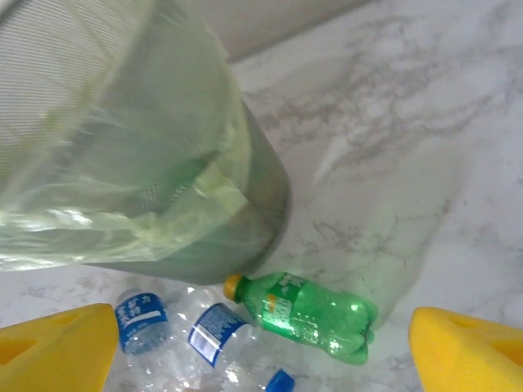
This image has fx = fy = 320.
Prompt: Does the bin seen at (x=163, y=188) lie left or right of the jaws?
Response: left

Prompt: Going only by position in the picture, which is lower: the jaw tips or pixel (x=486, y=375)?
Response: In the picture, pixel (x=486, y=375) appears lower than the jaw tips.

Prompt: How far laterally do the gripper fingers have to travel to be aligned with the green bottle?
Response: 4.7cm right or so.

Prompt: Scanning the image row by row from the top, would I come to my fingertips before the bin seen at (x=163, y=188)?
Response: No.

